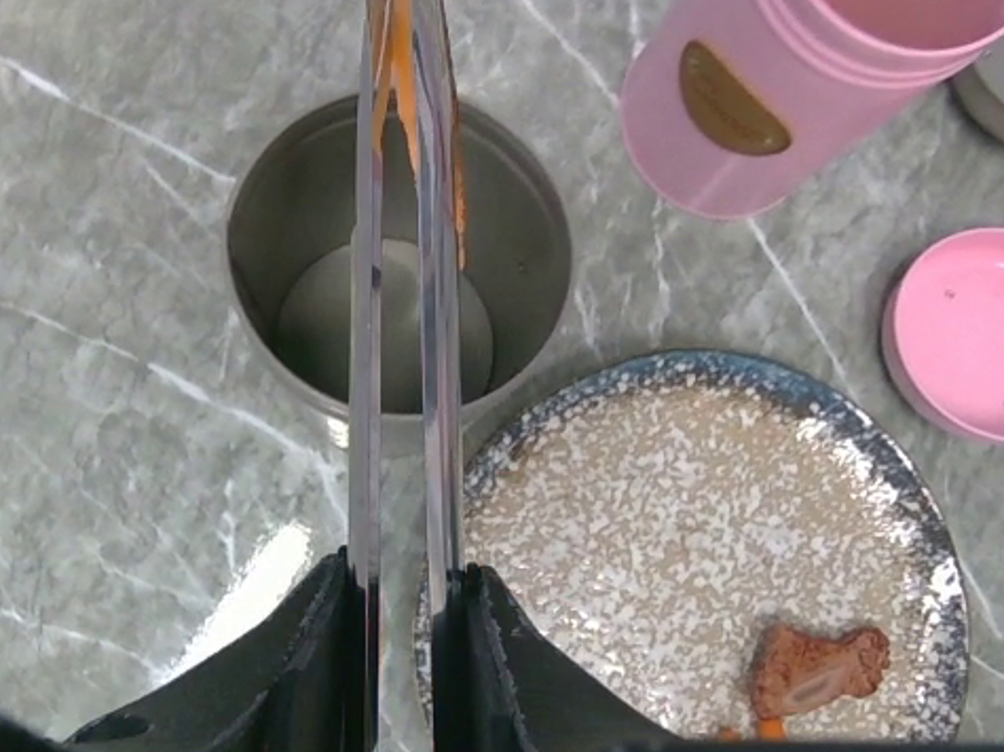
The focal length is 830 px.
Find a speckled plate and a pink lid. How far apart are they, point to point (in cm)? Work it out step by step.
Speckled plate: at (688, 501), depth: about 40.5 cm
Pink lid: at (1002, 332), depth: about 42.6 cm
Gap in the image plane: about 19.2 cm
Depth gap = 42.6 - 40.5 = 2.1 cm
Distance = sqrt(gap in the image plane^2 + depth gap^2) = sqrt(19.2^2 + 2.1^2) = 19.3 cm
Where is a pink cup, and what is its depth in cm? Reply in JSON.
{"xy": [772, 68], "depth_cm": 30.0}
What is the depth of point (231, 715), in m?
0.080
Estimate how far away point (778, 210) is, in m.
0.425
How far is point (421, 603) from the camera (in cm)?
39.2
